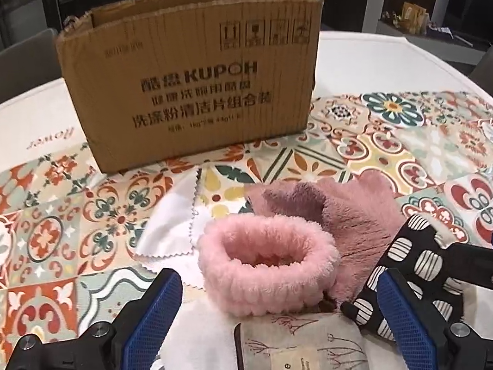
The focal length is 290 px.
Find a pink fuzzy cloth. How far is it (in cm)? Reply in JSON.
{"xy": [360, 214], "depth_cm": 20.5}
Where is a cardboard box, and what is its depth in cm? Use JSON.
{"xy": [186, 72], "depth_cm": 21.5}
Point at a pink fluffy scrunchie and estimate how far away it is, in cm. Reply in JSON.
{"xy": [276, 274], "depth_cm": 15.0}
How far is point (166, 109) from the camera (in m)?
0.233
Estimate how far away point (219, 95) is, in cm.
24.4
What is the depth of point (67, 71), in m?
0.166
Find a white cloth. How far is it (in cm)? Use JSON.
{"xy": [199, 350], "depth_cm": 16.4}
